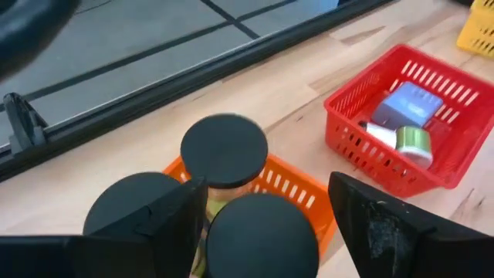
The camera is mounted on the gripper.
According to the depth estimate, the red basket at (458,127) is twenty-six centimetres from the camera.
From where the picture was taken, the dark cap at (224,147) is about thirteen centimetres away.
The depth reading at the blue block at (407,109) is twenty-six centimetres.
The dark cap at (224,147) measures four centimetres across.
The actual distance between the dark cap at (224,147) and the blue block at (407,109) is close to twenty-two centimetres.
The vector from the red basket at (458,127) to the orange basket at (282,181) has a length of twenty-two centimetres.
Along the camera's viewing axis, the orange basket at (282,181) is eighteen centimetres out.
